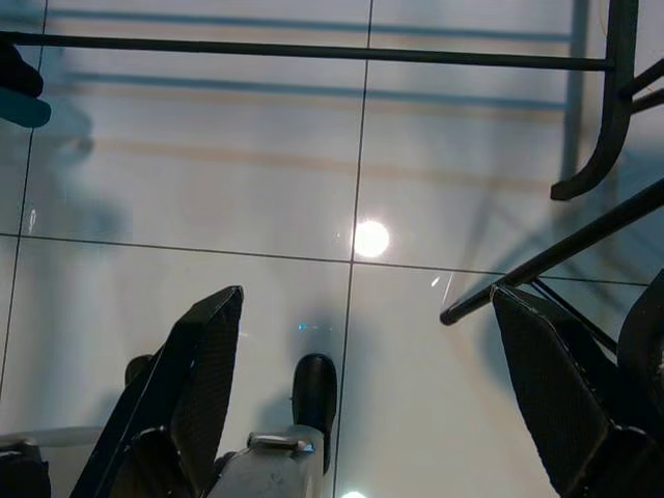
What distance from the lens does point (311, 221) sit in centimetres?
66.1

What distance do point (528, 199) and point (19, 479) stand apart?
68.5 cm

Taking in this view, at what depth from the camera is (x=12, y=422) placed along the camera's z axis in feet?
2.155

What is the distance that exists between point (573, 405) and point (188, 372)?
70 mm

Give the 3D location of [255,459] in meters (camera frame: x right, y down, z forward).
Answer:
(-0.058, 0.163, 0.314)

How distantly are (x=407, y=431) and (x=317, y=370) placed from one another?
16.3 centimetres

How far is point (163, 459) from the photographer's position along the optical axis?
69 mm

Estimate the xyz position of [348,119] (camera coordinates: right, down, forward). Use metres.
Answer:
(0.025, -0.198, 0.671)

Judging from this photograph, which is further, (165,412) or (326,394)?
(326,394)

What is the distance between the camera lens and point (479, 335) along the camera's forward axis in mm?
638

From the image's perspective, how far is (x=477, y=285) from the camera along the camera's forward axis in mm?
642

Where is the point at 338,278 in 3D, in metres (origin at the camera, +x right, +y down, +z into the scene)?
(0.010, 0.055, 0.653)

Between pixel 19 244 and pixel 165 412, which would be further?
pixel 19 244

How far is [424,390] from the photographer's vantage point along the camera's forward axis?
632mm

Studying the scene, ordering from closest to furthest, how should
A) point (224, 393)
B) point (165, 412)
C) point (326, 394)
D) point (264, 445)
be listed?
point (165, 412) → point (224, 393) → point (264, 445) → point (326, 394)

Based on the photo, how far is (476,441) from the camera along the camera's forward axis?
621mm

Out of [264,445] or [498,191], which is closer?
[264,445]

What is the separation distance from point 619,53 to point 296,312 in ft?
1.806

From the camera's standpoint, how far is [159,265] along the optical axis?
66.8 centimetres

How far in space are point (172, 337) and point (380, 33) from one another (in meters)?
0.693

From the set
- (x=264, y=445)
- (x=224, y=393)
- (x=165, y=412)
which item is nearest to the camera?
(x=165, y=412)

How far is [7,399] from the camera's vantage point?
66.0 cm

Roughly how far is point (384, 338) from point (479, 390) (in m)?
0.161
